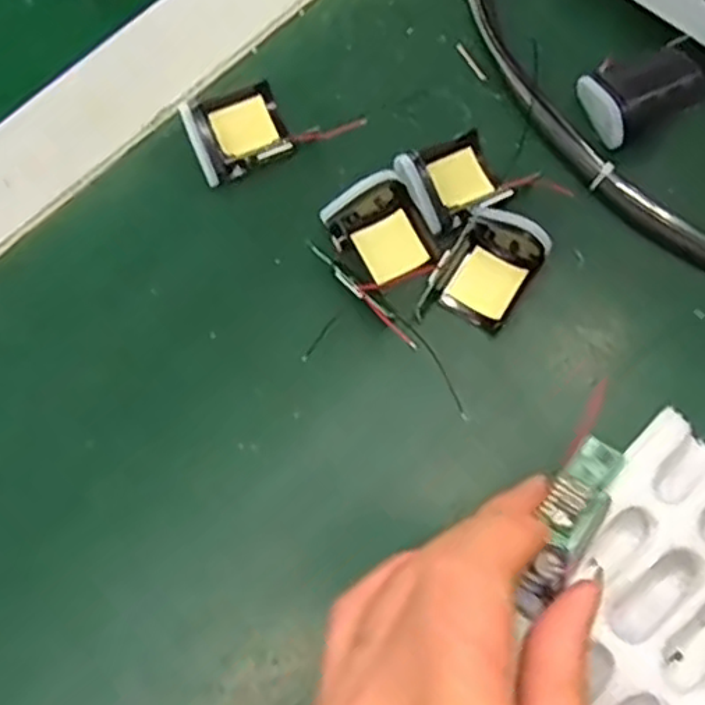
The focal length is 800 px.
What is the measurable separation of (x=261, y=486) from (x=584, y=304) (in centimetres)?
15.0

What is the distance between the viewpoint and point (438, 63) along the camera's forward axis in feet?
1.20

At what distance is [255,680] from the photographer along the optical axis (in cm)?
28.6

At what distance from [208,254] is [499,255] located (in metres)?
0.12

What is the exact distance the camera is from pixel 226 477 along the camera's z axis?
310mm

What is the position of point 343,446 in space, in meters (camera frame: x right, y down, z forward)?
(-0.004, 0.037, 0.315)

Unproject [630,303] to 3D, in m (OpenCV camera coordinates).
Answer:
(0.114, -0.020, 0.327)

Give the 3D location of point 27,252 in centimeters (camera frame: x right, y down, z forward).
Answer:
(-13.5, -4.1, 33.6)

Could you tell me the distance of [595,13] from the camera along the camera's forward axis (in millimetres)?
375

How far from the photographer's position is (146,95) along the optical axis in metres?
0.36

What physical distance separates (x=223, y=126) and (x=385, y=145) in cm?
7.1

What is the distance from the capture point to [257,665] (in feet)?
0.94

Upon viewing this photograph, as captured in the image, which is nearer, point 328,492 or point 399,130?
point 328,492

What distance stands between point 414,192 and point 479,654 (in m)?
0.20

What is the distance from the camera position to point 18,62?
383mm

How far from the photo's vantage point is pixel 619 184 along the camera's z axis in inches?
13.13

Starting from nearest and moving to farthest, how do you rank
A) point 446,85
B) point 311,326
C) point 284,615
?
point 284,615 → point 311,326 → point 446,85

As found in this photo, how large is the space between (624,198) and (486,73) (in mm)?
85

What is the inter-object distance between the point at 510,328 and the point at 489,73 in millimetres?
120

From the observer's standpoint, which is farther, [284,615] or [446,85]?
[446,85]

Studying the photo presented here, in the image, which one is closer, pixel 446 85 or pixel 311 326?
pixel 311 326

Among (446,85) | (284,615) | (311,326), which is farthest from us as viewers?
(446,85)

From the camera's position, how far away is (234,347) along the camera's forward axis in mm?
326
